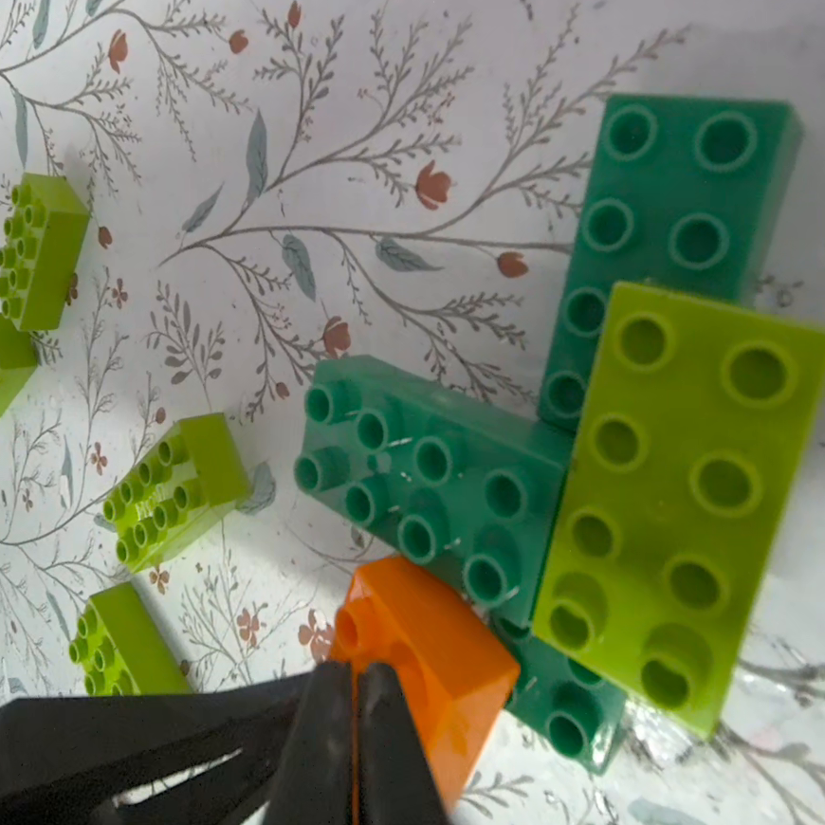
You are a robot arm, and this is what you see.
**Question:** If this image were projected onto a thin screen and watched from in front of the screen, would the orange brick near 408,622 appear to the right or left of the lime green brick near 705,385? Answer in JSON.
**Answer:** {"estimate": "left"}

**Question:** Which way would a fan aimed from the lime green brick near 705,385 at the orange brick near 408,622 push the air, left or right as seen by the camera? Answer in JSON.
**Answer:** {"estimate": "left"}

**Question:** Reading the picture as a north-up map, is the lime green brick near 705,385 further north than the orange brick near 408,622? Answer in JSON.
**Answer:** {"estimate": "yes"}

